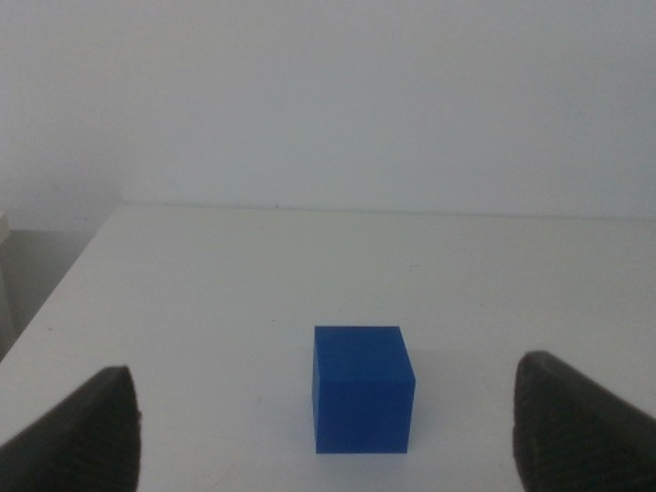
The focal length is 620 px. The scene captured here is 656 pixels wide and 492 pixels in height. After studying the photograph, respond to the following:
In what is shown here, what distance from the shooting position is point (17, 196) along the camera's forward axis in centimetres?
65.4

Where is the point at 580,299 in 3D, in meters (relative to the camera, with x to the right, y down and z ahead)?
(0.204, 0.044, 0.505)

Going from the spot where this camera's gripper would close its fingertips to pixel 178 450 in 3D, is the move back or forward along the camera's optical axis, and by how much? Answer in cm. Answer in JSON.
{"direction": "forward", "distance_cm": 22.9}

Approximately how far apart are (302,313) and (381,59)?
0.841 feet

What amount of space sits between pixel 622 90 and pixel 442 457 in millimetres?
412

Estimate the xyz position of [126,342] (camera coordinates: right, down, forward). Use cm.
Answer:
(-14.4, 6.9, 43.9)

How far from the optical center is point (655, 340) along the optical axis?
0.454m

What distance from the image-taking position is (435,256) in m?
0.568

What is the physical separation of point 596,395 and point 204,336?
37.6 cm

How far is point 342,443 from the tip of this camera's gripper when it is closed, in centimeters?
23.6

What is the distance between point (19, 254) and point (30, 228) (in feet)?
0.124

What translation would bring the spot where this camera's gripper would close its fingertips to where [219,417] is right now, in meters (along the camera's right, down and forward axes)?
(-0.067, 0.074, 0.253)

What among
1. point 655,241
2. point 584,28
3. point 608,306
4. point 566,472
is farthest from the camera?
point 655,241

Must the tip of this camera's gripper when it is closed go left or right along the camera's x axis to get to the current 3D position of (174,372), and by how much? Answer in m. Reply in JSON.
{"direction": "left", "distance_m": 0.104}

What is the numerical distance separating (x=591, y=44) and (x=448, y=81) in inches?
5.05

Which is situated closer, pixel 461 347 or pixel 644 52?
pixel 461 347

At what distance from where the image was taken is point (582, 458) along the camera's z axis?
9.3 centimetres

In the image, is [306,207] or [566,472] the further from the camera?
[306,207]

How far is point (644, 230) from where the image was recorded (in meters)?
0.630

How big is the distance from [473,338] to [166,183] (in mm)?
360

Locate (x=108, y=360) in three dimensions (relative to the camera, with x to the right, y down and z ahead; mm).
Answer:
(-150, 78, 420)

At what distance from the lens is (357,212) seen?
0.655m

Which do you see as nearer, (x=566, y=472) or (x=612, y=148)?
(x=566, y=472)

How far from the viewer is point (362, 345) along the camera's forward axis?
347 mm

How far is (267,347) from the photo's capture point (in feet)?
1.430

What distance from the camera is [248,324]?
0.462 metres

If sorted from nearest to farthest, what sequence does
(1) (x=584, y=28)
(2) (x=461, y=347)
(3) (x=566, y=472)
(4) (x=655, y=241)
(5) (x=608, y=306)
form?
(3) (x=566, y=472) → (2) (x=461, y=347) → (5) (x=608, y=306) → (1) (x=584, y=28) → (4) (x=655, y=241)
